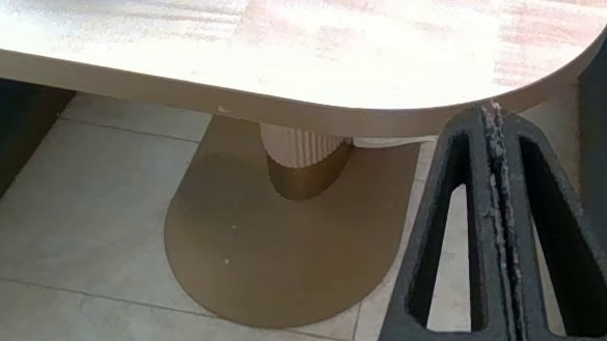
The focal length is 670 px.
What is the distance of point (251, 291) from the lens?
1138 millimetres

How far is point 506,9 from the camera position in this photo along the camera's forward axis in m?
0.348

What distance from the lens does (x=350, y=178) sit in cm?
126.6

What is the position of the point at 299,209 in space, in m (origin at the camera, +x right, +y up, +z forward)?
(-0.005, -0.071, 1.229)

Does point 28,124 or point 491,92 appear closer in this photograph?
point 491,92

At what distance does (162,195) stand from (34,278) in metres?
0.231

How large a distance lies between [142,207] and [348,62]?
937mm

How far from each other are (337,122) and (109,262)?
0.907 metres

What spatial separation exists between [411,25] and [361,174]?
0.934m

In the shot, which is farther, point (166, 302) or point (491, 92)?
point (166, 302)

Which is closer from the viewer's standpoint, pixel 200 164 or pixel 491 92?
pixel 491 92

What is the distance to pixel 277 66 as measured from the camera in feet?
1.070

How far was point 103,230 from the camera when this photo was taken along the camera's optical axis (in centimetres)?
118.4

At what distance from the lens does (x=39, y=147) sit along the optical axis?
4.250ft

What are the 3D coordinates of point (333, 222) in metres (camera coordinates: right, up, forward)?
(0.056, -0.093, 1.211)

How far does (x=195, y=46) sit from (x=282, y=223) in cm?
88.8

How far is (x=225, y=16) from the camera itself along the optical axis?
353 millimetres

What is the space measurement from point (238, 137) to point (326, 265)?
0.330 m

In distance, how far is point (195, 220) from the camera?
3.998 ft

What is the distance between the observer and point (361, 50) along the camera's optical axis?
1.088 ft

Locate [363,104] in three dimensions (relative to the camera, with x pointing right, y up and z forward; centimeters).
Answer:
(2.8, 3.1, 30.9)
